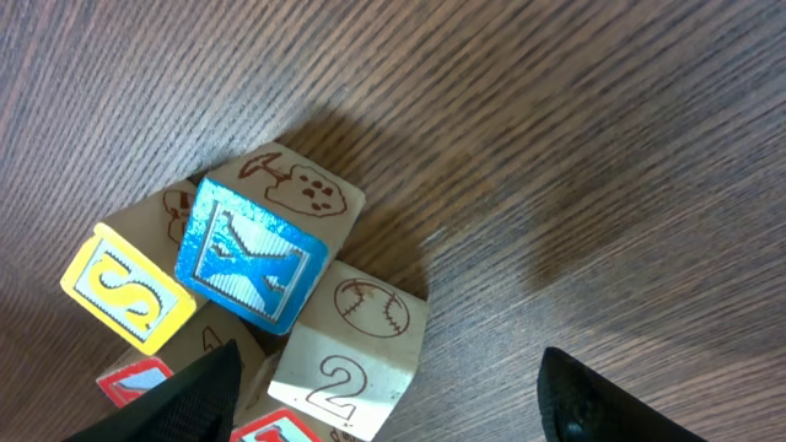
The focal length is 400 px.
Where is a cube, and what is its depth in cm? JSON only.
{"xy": [345, 373], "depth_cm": 9.4}
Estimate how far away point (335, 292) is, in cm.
10.2
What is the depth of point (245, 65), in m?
0.098
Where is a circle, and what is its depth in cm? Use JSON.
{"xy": [372, 308], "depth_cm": 10.2}
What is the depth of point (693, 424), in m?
0.116
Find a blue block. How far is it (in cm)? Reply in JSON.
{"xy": [252, 262], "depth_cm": 8.5}
